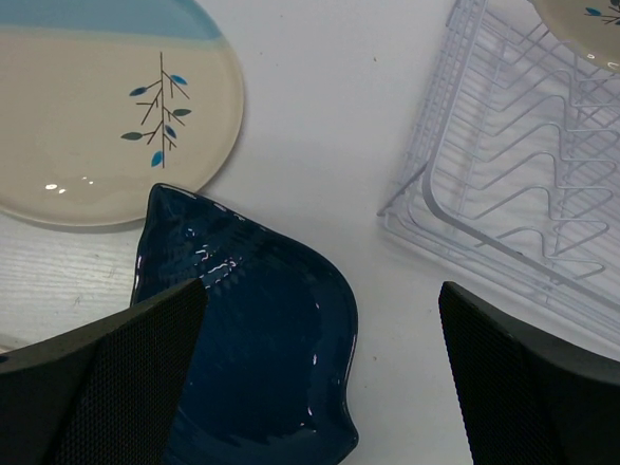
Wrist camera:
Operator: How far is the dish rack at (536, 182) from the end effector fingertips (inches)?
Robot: 13.8 in.
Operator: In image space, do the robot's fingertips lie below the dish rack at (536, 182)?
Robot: Yes.
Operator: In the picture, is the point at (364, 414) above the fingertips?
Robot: No.
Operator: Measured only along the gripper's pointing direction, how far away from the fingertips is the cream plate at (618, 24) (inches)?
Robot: 10.5 in.
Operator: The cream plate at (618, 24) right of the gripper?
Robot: Yes.
